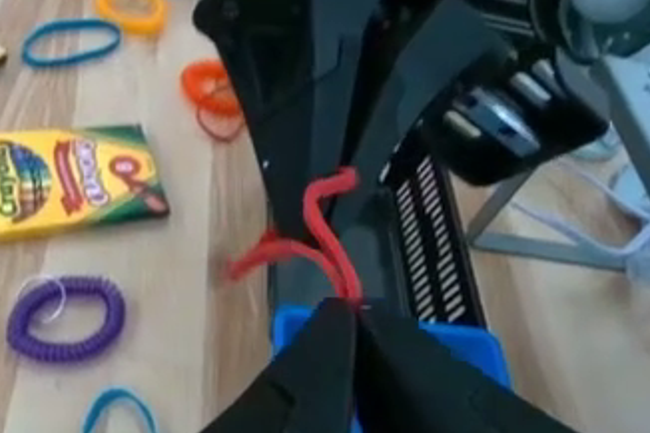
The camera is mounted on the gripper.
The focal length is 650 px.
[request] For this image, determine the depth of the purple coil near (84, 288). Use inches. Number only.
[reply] 13.1
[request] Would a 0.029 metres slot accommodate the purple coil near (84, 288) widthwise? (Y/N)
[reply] N.
